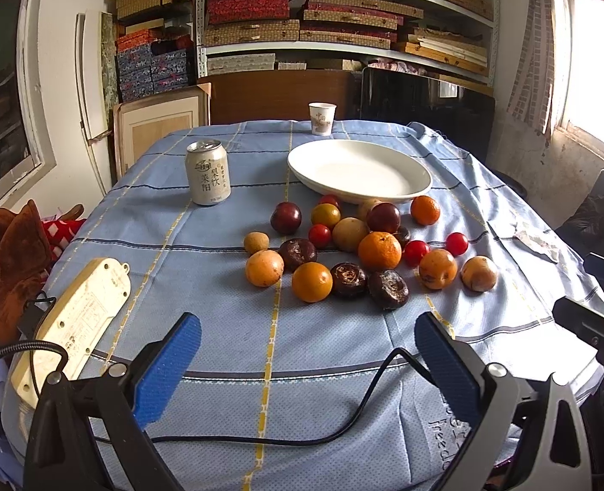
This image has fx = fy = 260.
[request] Who's closer to the camera, the drink can at <208, 173> or the paper cup at <323, 118>?
a: the paper cup
b: the drink can
[reply] b
[request] From this vantage point, how far off is the surface at <442, 229>?
a: 352 millimetres
b: 204 millimetres
[reply] a
[request] What's the camera's distance to the blue tablecloth at <226, 303>?
a: 499 millimetres
b: 58 millimetres
c: 119 millimetres
d: 244 millimetres
[reply] d
[request] How far away does the empty white plate at <360, 171> sit from the point where this was shot?
a: 475 millimetres
b: 224 millimetres
[reply] a
[request] How much deeper does the surface at <388, 104> sit in the image than the surface at <209, 387>?
a: 641 millimetres
b: 1098 millimetres
[reply] b
[request] I'd like the distance from the camera to the surface at <254, 388>.
a: 120 millimetres
b: 85 millimetres
c: 169 millimetres
d: 60 millimetres
[reply] c
[request] depth from camera for the surface at <253, 393>
a: 118 millimetres
b: 166 millimetres
[reply] b
[request] What distance is there between the drink can at <208, 173> and the paper cup at <323, 118>?
a: 744 millimetres
b: 416 millimetres
[reply] b
